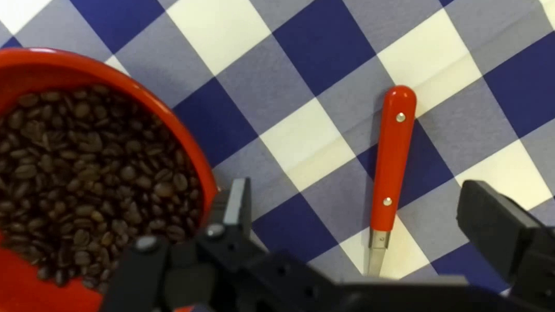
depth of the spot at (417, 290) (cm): 9.4
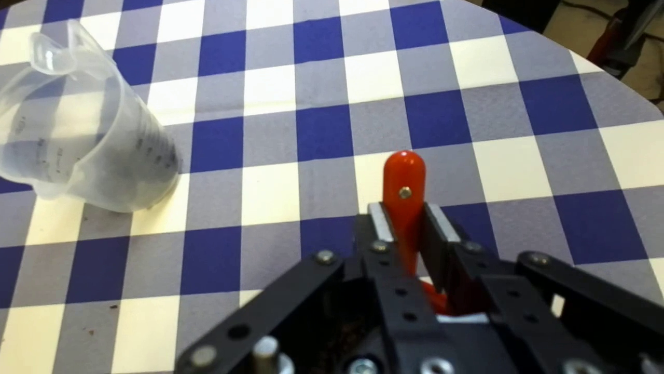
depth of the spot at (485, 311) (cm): 10.0
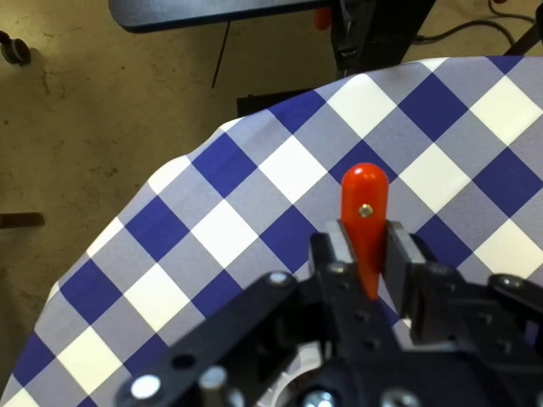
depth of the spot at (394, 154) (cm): 35.0
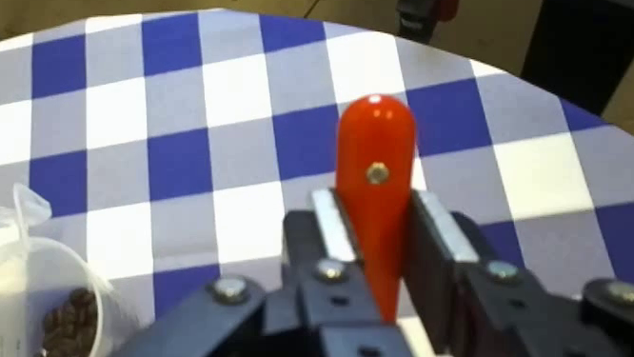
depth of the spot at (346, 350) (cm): 10.0
